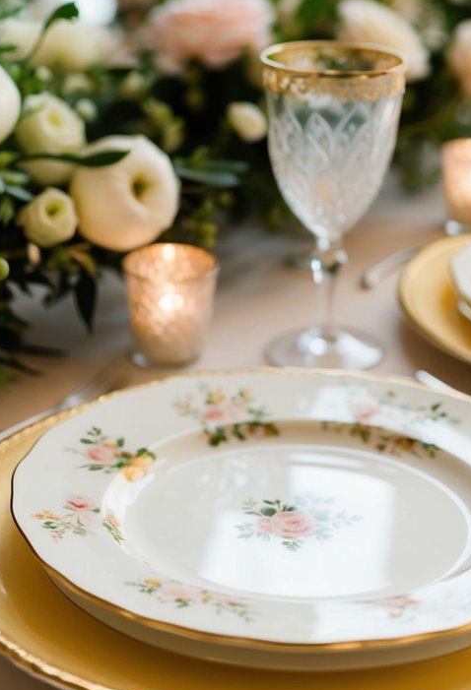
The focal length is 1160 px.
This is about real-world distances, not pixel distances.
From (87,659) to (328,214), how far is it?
1.61ft

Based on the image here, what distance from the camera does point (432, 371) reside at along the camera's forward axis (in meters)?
0.93

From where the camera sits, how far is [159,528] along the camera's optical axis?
670mm

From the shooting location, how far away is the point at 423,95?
144 centimetres

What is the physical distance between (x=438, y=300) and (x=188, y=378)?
0.96 feet

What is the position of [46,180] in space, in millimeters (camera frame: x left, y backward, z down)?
(154, -948, -134)

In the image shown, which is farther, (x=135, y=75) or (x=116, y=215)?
(x=135, y=75)

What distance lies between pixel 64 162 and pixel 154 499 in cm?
35

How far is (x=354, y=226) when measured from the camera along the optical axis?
1277 millimetres

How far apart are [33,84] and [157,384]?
303 mm

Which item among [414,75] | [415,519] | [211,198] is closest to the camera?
[415,519]

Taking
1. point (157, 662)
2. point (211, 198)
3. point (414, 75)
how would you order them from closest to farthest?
point (157, 662) < point (211, 198) < point (414, 75)

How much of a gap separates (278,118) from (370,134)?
8 centimetres

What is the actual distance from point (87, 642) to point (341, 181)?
48 centimetres

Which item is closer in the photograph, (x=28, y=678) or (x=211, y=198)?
(x=28, y=678)

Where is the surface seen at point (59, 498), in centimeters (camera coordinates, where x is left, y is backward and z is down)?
(10, -66, 9)

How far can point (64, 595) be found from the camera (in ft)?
1.98

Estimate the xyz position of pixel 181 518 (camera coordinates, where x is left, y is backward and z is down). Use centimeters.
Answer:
(3, -68, 10)

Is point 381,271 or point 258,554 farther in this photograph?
point 381,271

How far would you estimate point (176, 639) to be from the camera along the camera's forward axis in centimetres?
54

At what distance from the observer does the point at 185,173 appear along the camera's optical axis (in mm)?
1037

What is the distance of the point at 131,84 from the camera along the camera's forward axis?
120 centimetres

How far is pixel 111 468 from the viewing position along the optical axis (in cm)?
71
